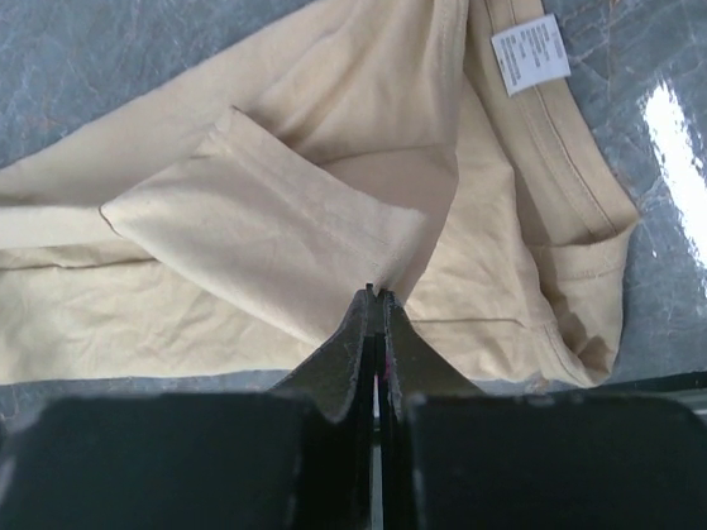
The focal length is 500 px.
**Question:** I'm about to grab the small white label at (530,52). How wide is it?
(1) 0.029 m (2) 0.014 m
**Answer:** 1

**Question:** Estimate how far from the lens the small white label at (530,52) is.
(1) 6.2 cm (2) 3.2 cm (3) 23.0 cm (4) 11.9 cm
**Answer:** 3

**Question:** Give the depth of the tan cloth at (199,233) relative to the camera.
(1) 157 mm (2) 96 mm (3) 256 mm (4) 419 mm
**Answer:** 3

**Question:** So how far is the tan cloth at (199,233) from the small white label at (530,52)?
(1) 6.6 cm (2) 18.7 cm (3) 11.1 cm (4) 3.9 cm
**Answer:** 2

